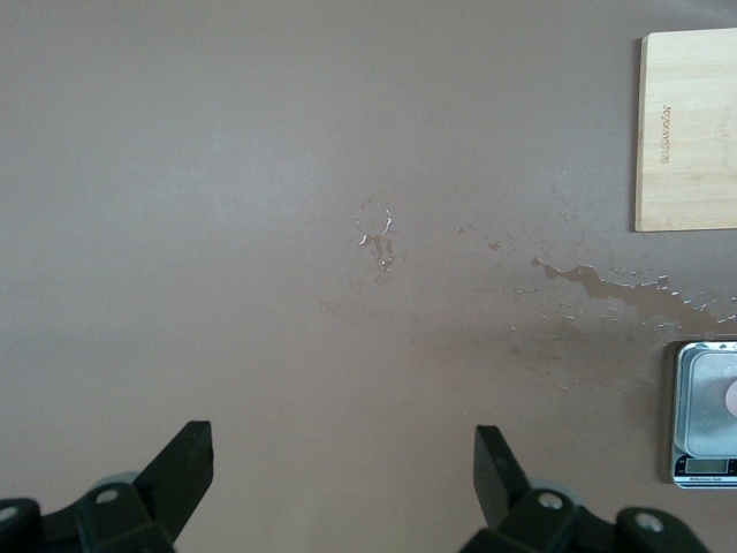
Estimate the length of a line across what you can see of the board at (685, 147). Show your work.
Physical size ≈ 24.2 cm
Endpoints: (685, 31), (685, 229)
Size in pixels = 229 - 31 = 198 px
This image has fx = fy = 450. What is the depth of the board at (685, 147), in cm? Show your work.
Distance = focal length * physical size / size in pixels = 450 * 24.2 / 198 = 55.0 cm
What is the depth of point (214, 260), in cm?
60.5
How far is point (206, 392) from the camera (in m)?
0.63
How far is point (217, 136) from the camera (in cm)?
58.4
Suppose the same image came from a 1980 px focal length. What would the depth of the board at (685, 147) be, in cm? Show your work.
Distance = focal length * physical size / size in pixels = 1980 * 24.2 / 198 = 242.0 cm
